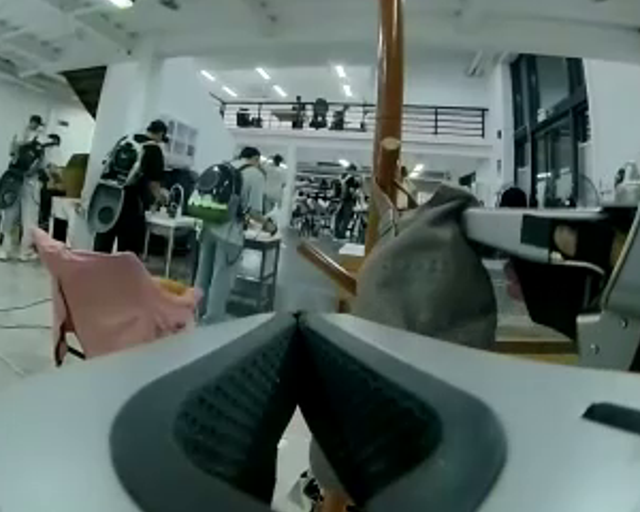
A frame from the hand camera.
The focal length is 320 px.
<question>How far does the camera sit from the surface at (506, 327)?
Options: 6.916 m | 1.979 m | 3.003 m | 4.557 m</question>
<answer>3.003 m</answer>
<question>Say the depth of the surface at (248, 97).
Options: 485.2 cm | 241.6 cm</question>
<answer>485.2 cm</answer>
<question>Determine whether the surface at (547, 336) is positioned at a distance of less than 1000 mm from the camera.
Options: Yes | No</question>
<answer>No</answer>
